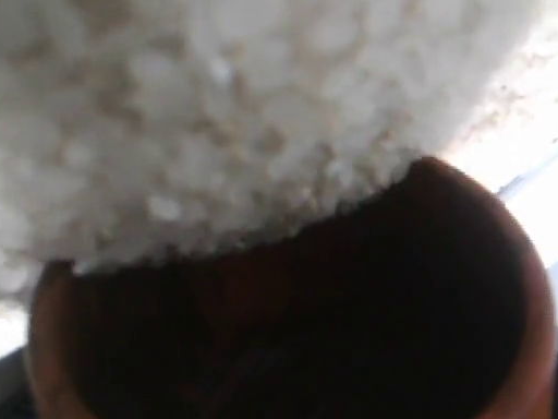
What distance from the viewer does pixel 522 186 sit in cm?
26.1

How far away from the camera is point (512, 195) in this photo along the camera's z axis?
0.872ft

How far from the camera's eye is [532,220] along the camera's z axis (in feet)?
1.05

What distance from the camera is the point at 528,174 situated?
0.25 meters

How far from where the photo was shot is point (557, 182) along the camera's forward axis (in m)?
0.28
